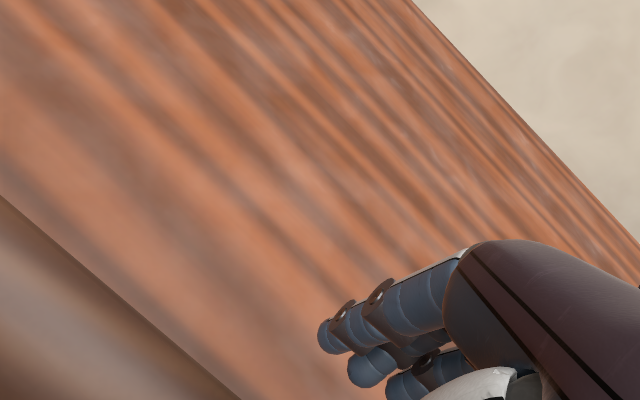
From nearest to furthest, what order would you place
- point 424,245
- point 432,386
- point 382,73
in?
point 432,386, point 424,245, point 382,73

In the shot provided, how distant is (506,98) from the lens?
9.549 ft

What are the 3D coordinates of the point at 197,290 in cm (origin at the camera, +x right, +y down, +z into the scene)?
(-5.0, 3.7, 23.2)

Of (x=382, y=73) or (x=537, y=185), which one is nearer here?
(x=382, y=73)

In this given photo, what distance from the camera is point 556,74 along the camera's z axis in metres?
2.775

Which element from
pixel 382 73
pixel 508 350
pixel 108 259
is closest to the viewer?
pixel 508 350

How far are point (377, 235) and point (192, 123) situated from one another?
0.413 ft

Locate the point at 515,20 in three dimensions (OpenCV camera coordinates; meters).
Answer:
(0.931, -0.855, 2.716)

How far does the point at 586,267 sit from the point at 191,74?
25.5cm

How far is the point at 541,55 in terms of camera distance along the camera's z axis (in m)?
2.754

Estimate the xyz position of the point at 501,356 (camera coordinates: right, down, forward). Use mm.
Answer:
(27, 23, 84)

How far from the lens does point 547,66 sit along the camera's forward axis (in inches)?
109.06

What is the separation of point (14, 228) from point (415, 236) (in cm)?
25.8

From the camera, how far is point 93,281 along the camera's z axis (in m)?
0.160

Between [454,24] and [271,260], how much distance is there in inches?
109.65

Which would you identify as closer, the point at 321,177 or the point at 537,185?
the point at 321,177

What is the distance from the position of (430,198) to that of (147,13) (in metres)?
0.222

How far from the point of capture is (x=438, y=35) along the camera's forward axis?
63.5 centimetres

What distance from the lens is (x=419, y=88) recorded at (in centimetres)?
51.1

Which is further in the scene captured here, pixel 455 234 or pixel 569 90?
pixel 569 90

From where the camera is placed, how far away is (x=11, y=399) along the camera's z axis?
0.143 metres

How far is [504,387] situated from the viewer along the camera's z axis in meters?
0.074

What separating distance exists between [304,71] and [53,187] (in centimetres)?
21.4
